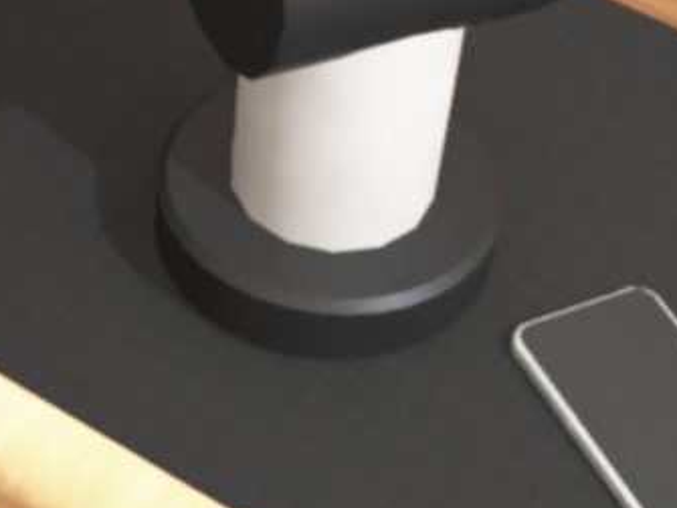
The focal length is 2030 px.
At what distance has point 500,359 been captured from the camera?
0.822m

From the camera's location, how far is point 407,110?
75.9cm

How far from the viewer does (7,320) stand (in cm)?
81.1

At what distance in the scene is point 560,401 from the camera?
80.0 centimetres

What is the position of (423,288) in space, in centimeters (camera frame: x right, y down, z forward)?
(3.3, 1.3, 79.8)

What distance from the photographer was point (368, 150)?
2.520ft

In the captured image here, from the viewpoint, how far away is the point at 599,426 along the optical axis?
79.2 centimetres

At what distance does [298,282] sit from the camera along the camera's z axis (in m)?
0.793

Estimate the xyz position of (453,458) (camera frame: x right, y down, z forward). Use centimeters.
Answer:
(4.4, 7.9, 78.5)

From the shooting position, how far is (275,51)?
0.692 metres
